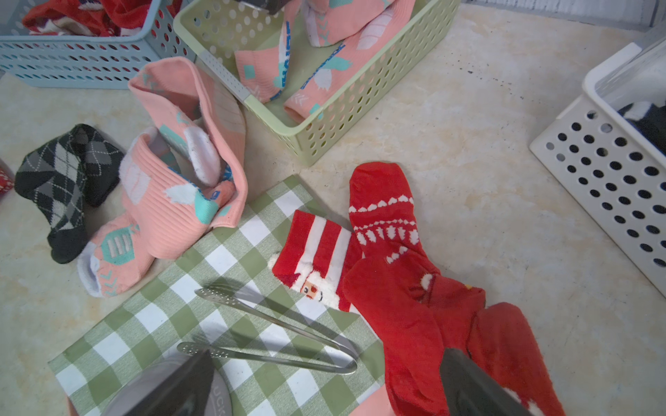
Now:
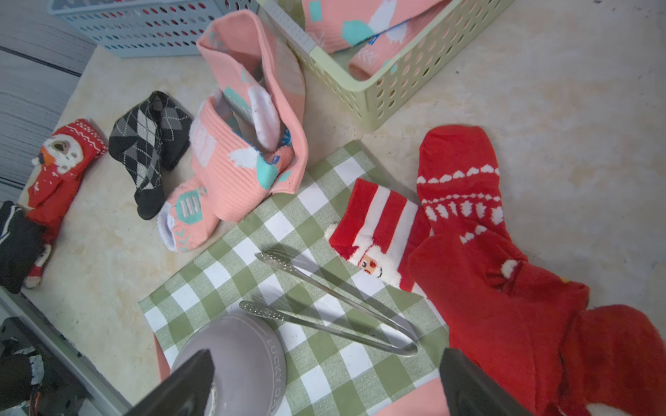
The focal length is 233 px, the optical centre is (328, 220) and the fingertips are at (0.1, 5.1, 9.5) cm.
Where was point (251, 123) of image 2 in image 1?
[189, 160]
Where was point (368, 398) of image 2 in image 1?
out of view
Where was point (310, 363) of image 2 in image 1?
[257, 398]
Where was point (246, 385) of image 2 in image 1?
out of view
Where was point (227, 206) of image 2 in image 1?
[162, 243]
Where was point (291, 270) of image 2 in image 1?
[234, 304]
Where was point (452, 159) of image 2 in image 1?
[376, 191]
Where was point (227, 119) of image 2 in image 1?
[162, 156]
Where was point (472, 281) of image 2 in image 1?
[398, 296]
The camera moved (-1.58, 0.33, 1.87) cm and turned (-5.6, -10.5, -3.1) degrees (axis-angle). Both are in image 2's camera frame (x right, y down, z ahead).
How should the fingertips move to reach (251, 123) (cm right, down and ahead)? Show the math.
In image 1: (189, 160)
Lens distortion: small, but non-square pixels can throw off triangulation
Depth by eye ~ 24.7 cm
Right of the camera ~ -8.2 cm
Down from the camera ~ -9.7 cm
Offset = (right, down, depth) - fingertips = (-8.2, -9.7, 24.7) - (0.1, 5.1, 9.5) = (-8.3, -14.8, 15.2) cm
Would closing now pinch that exact spot? no
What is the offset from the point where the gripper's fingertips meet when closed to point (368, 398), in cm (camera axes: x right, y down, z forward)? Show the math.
In image 1: out of view, so can't triangulate
Depth by eye ~ 21.0 cm
Right of the camera ~ 3.6 cm
Down from the camera ~ 14.9 cm
Offset = (right, down, depth) - fingertips = (3.6, 14.9, 21.0) - (0.1, 5.1, 9.5) = (3.5, 9.8, 11.5) cm
Would closing now pinch that exact spot? no
